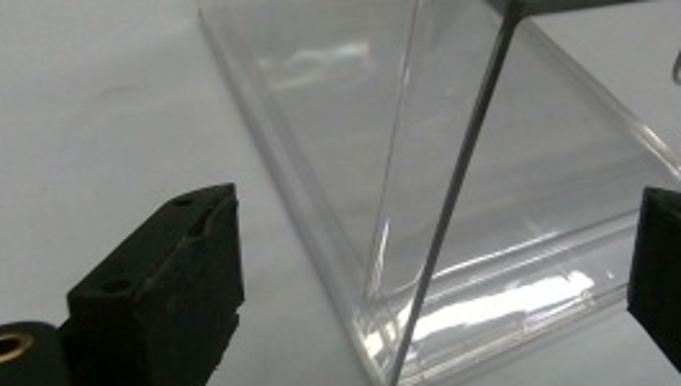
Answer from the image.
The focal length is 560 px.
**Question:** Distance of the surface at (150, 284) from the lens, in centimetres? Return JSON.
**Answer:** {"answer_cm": 7.0}

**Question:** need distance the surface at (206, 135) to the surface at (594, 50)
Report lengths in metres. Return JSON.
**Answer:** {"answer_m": 0.175}

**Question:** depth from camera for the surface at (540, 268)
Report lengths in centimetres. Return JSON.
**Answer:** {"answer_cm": 17.5}

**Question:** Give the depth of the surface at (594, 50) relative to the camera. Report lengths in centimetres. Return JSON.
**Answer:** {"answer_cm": 24.5}

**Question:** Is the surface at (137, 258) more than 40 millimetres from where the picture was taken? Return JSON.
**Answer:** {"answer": true}

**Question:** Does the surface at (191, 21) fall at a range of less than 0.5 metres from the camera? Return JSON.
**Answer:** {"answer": true}

